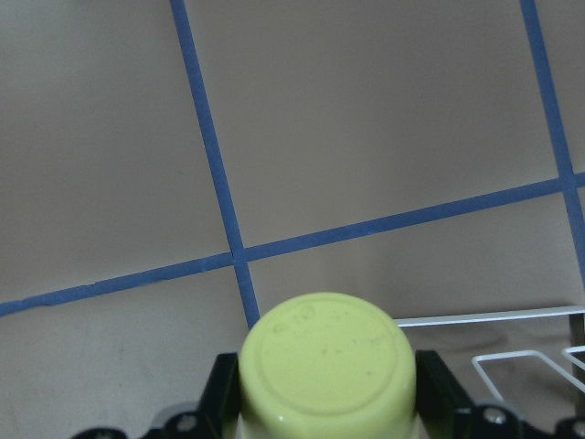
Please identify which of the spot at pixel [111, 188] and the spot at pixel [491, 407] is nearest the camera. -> the spot at pixel [491, 407]
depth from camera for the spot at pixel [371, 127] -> about 30.0 centimeters
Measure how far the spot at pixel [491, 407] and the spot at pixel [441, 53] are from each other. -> about 25.4 centimeters
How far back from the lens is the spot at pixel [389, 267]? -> about 30.0 centimeters
